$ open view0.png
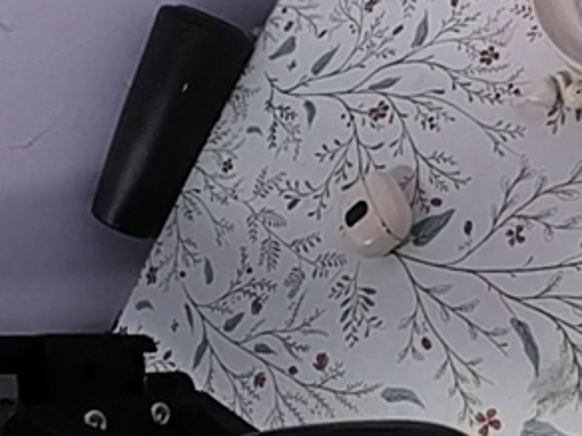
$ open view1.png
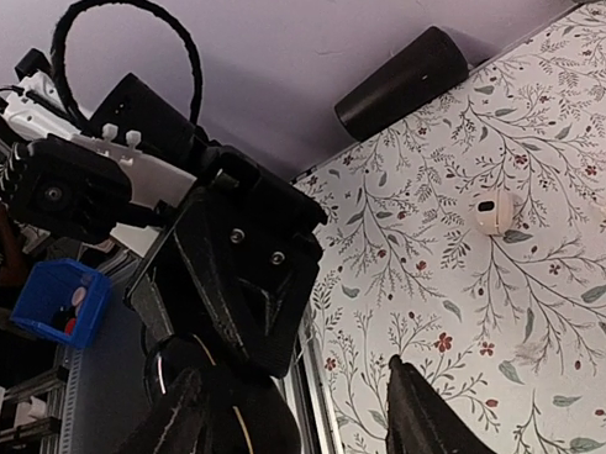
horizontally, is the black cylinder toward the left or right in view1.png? right
